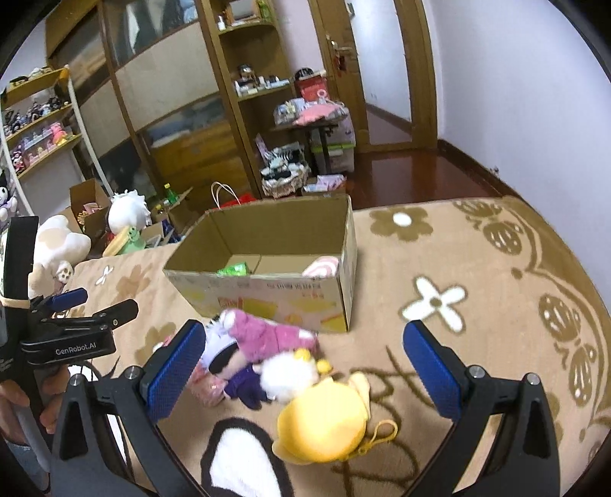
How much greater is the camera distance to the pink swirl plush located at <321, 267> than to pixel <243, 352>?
3.0 inches.
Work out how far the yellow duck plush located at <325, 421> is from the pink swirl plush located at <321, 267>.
7.1 inches.
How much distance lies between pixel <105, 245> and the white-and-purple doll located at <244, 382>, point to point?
50.5 inches.
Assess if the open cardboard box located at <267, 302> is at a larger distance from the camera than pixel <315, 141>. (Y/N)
N.
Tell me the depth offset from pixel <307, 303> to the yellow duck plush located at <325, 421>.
-3.1 inches.
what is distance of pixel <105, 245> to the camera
37.7 inches.
